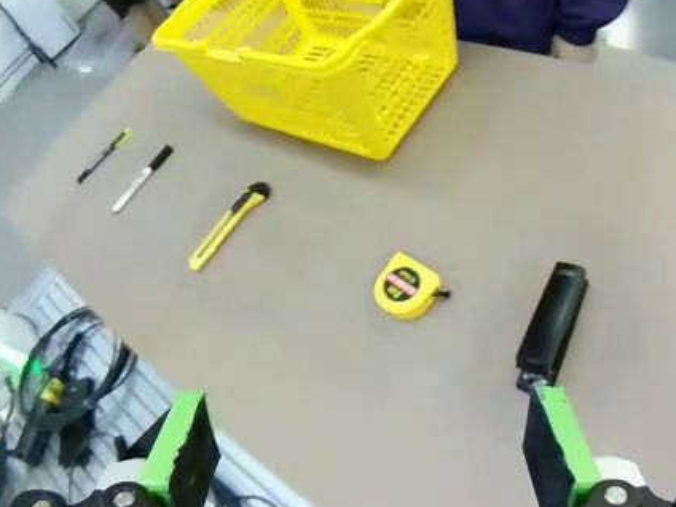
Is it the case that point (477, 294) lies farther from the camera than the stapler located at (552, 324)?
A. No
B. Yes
B
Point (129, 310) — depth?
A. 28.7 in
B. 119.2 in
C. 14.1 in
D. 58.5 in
A
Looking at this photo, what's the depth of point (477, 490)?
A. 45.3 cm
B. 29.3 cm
A
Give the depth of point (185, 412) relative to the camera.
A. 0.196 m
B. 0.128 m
B
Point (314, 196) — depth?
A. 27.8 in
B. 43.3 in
A
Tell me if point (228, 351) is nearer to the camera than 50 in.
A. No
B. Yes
B
